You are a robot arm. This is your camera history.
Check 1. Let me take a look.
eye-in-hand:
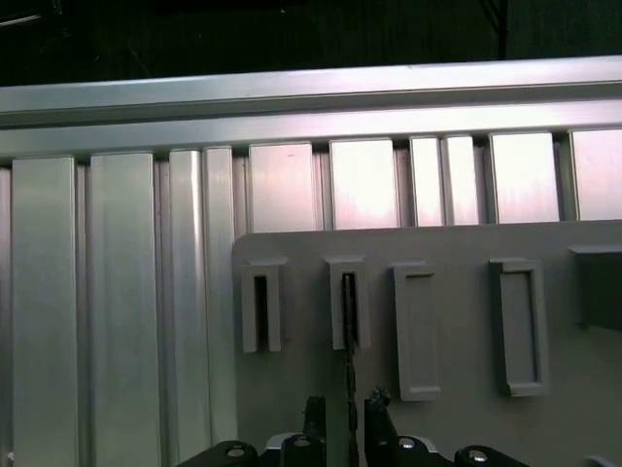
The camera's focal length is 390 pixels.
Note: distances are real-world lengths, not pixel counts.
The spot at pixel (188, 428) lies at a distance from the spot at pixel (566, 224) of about 0.204 m.
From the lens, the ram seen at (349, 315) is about 0.158 m away.
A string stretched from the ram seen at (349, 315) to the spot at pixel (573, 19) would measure 1.280 m.
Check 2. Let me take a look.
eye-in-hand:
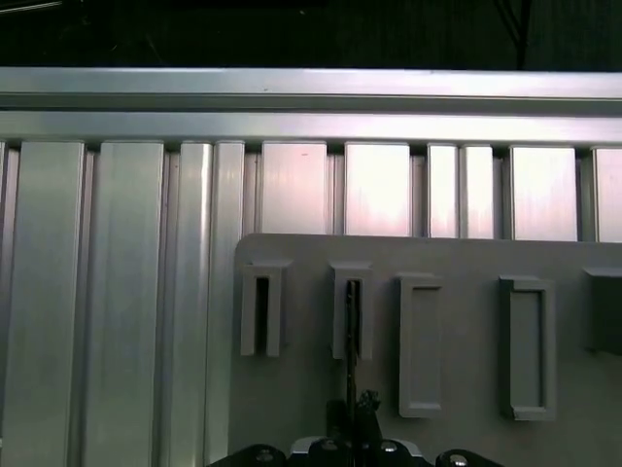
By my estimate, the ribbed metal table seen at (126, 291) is 0.179 m from the camera.
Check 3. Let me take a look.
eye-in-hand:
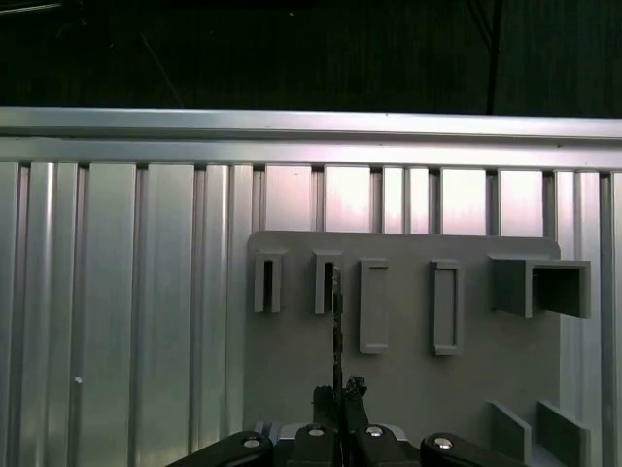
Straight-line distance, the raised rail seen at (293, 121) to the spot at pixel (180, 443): 0.226 m.
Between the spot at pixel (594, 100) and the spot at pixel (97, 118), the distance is 1.321 m.
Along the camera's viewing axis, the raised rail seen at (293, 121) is 0.259 m out.
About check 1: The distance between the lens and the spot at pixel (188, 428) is 0.181 m.
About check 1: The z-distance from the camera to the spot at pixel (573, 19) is 1.031 m.
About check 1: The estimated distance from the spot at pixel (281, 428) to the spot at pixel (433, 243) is 0.110 m.
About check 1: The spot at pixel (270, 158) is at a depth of 0.187 m.
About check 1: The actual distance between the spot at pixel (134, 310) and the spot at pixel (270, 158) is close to 0.098 m.
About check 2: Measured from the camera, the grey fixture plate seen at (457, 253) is 0.173 m away.
